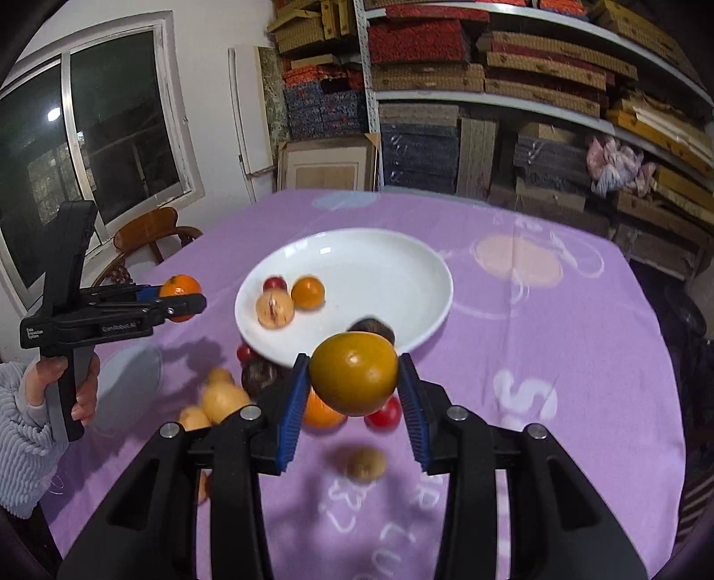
- From the camera's point of view, is pixel column 227, row 331 or pixel column 222, row 219 farther away?
= pixel column 222, row 219
- Depth to pixel column 554, row 116, please. I need it in centimetres. No need to be exact.
= 73
- What distance separates pixel column 334, row 296 from the camera in centimetres? No need to be exact.
= 35
- Camera-to-pixel column 284, row 421 range in centimetres? No need to be exact.
= 7
